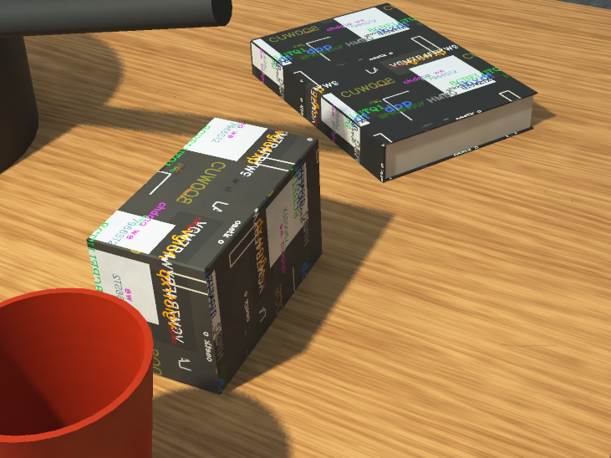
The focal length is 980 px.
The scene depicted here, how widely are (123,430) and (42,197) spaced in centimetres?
29.5

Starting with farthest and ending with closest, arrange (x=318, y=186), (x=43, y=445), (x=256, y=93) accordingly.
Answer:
1. (x=256, y=93)
2. (x=318, y=186)
3. (x=43, y=445)

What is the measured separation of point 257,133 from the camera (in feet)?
1.706

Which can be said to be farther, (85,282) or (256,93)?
(256,93)

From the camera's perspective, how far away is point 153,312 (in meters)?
0.458

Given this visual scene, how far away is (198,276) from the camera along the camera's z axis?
0.431 meters

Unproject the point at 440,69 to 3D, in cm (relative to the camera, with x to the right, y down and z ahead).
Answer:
(9.4, -11.1, 67.9)

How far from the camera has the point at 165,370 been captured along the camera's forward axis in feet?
1.575

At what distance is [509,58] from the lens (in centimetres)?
75.1

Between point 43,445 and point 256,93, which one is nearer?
point 43,445

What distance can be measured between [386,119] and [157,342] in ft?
0.770

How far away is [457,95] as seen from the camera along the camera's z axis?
64.8cm

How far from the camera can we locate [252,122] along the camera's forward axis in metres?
0.685

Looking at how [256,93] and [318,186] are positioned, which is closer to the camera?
[318,186]

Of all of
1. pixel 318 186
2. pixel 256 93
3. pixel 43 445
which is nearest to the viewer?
pixel 43 445

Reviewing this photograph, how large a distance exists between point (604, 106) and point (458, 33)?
153 mm

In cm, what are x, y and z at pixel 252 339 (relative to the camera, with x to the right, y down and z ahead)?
(-2.7, 5.6, 49.3)

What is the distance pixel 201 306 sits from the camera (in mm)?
441

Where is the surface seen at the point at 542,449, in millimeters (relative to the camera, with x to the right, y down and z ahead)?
(106, 99, 439)

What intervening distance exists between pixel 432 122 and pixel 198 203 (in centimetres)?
20.9

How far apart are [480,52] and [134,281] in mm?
410

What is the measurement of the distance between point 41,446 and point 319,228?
24.4cm

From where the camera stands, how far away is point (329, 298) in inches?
20.79
